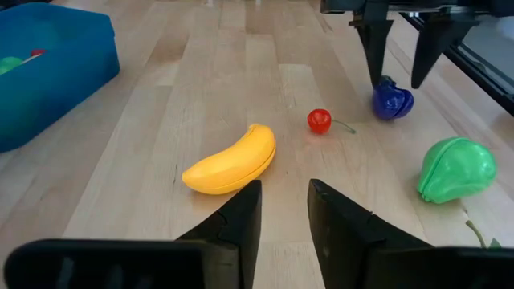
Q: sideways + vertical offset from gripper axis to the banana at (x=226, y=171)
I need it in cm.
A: left by 3.7 centimetres, down by 3.4 centimetres
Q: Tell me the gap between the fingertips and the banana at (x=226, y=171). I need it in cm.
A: approx. 10.5 centimetres
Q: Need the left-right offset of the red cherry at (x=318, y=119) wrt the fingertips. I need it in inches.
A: right by 2.0 inches
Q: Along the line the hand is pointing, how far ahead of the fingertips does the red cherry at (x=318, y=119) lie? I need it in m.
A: approx. 0.166 metres
